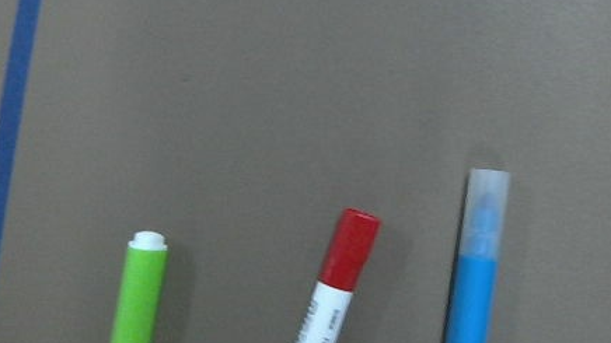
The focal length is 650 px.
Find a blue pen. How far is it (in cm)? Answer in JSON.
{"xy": [488, 184], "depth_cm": 25.7}
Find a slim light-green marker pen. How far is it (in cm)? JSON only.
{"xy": [145, 256], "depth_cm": 25.9}
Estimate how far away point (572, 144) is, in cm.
26.6
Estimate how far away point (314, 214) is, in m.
0.269
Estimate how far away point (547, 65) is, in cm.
27.0
